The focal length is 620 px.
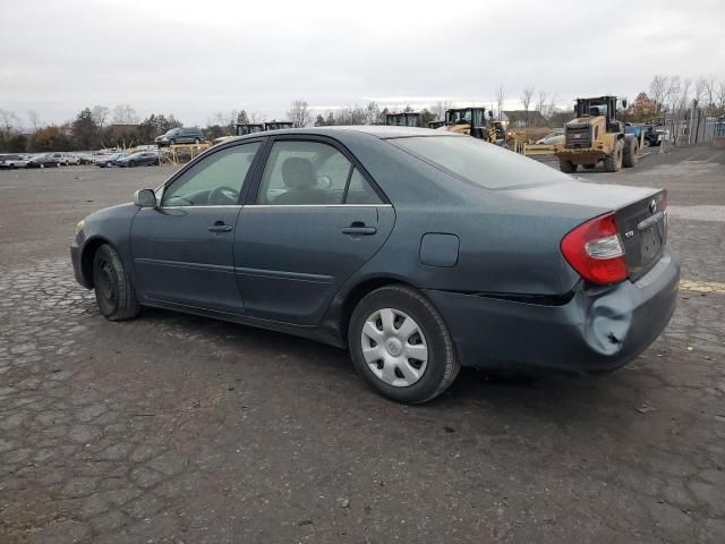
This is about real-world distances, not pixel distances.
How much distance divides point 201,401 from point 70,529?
1175mm

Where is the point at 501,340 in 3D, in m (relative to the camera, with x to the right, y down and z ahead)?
(0.68, 0.33, 3.00)

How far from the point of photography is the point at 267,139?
4.13 m

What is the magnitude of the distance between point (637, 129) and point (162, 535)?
133 feet

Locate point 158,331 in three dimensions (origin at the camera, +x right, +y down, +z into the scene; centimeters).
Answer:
(-163, 47, 491)

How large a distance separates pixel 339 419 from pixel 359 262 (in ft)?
2.81

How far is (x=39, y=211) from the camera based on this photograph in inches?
607

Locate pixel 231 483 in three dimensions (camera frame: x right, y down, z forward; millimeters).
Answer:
(-580, 936, 2732)

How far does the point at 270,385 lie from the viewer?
3.77m

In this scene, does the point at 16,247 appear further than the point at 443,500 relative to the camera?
Yes

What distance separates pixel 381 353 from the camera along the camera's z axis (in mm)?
3426

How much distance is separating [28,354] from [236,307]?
1.61 metres

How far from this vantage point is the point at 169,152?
4803 centimetres

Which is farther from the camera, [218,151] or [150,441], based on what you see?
[218,151]

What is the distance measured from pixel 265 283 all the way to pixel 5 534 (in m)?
1.93

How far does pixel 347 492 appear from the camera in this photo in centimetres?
264

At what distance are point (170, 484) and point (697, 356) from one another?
3315 millimetres

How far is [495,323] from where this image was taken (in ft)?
9.80

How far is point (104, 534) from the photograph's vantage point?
2410 mm

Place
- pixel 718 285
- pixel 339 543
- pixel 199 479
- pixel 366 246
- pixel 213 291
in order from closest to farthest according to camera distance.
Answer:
pixel 339 543
pixel 199 479
pixel 366 246
pixel 213 291
pixel 718 285

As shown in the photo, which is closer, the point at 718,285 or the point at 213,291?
the point at 213,291

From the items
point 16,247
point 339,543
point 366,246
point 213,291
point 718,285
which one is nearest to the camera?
point 339,543

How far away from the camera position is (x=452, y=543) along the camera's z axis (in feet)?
7.54
